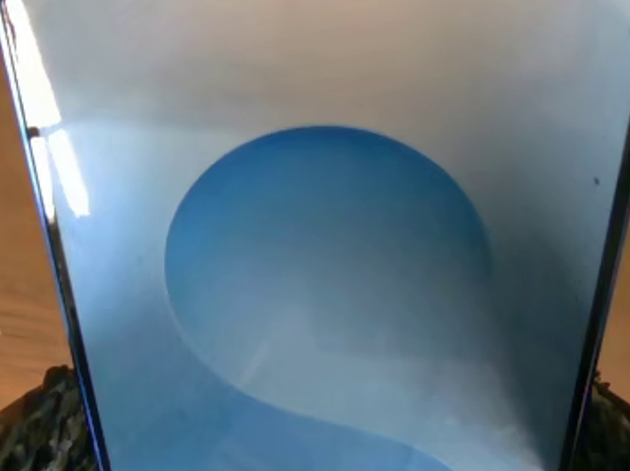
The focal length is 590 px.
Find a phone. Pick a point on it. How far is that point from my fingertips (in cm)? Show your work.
Where the fingertips would meet: pixel (337, 409), depth ≈ 9.5 cm
Phone: pixel (333, 65), depth ≈ 6.8 cm
Ahead = object depth - fingertip depth = 6.8 - 9.5 = -2.7 cm
Right of the fingertips ≈ 0.0 cm
Down from the fingertips ≈ -4.9 cm
Distance = √(ahead² + right² + down²) = √((-2.7)² + 0.0² + (-4.9)²) = 5.6 cm
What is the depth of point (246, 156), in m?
0.073
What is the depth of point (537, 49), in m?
0.066
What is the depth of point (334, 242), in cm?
7.7
